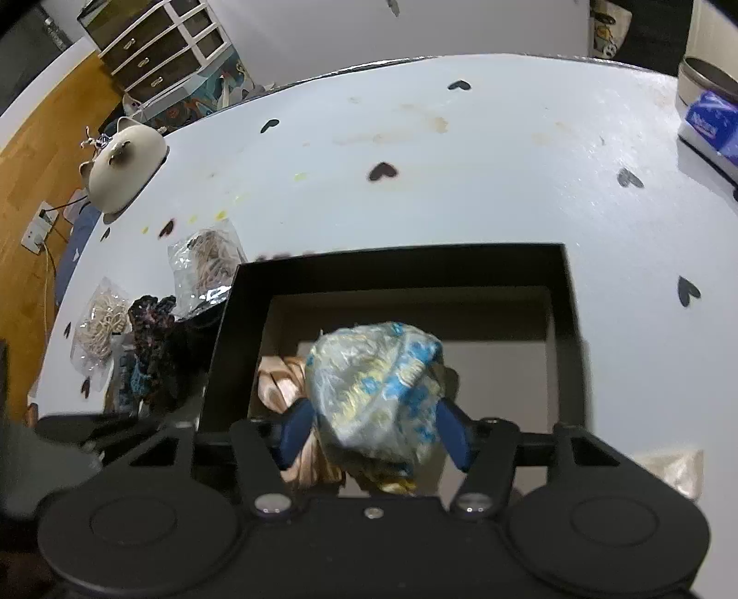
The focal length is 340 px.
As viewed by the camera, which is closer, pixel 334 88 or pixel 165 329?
pixel 165 329

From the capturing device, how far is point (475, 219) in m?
0.26

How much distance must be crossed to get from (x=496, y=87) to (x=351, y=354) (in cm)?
37.0

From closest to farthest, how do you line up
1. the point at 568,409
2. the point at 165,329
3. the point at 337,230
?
the point at 568,409 → the point at 165,329 → the point at 337,230

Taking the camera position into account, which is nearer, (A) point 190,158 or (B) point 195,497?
(B) point 195,497

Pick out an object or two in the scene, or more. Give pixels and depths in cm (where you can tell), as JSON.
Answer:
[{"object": "tissue pack", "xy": [711, 125]}, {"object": "peach satin cloth", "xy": [277, 383], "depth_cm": 20.8}, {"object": "black open box", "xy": [397, 263], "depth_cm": 18.9}, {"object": "white cat-shaped bowl", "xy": [125, 166], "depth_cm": 41.8}]

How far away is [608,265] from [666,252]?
0.06m

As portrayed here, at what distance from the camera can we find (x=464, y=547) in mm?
44

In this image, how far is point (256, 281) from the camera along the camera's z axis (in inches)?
8.69

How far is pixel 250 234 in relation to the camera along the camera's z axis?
1.052ft

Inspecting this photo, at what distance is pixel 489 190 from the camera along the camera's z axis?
26.3 centimetres

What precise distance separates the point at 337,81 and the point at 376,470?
0.50 meters

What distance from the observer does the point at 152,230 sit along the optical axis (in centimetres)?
39.4

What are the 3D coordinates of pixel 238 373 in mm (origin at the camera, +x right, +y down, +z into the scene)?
(-89, 35, 207)

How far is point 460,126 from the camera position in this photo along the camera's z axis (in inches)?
11.91

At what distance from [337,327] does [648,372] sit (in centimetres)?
22.2

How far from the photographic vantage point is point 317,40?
81.6 cm

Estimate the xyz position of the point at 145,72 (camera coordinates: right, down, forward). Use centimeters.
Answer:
(-72.3, -77.8, 67.3)
